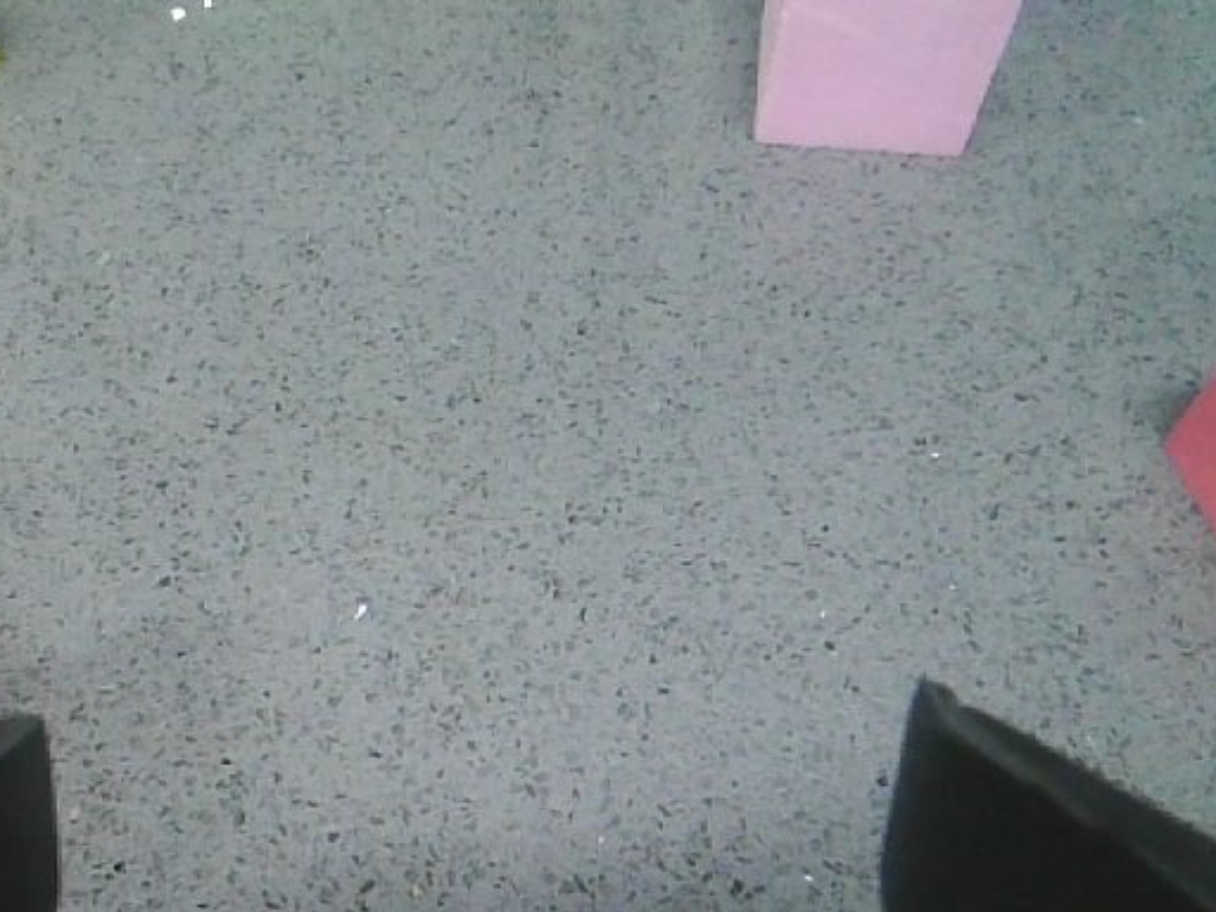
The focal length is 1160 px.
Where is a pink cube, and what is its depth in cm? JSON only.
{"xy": [856, 72], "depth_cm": 34.0}
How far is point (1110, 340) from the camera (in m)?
0.317
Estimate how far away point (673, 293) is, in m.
0.334
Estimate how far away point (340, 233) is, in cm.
35.3
